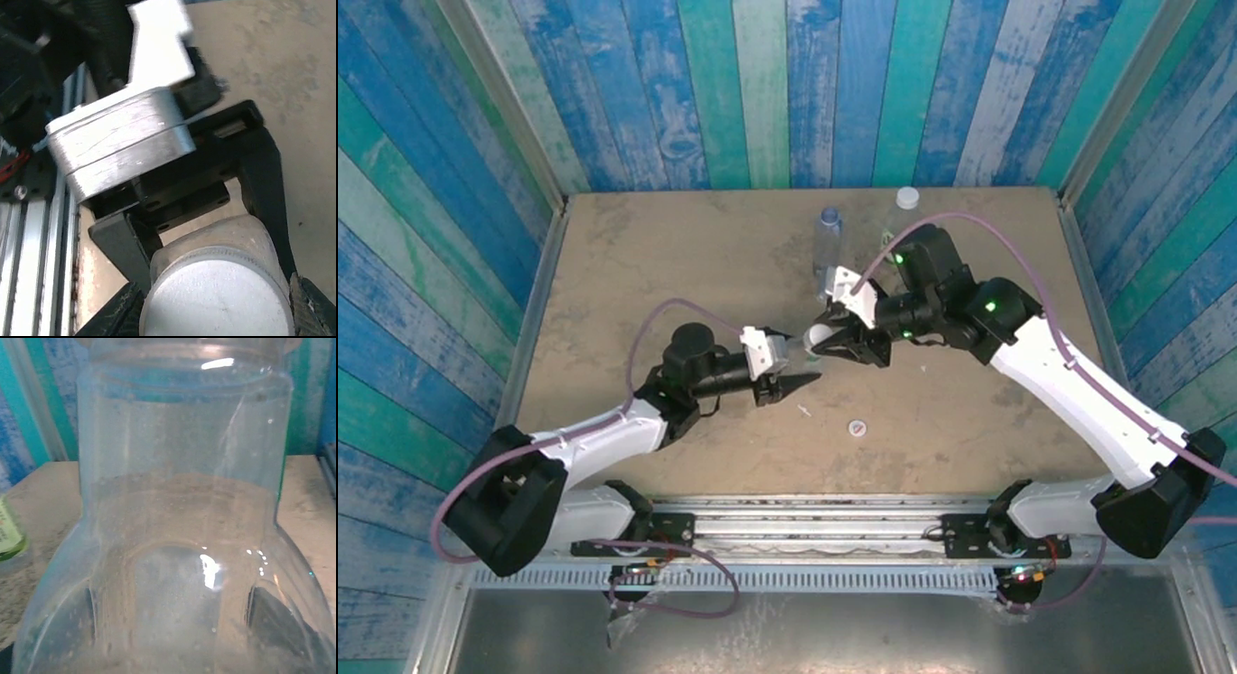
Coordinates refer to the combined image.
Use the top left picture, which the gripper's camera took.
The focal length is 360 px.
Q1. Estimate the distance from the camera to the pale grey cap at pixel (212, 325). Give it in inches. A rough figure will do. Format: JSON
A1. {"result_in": 3}

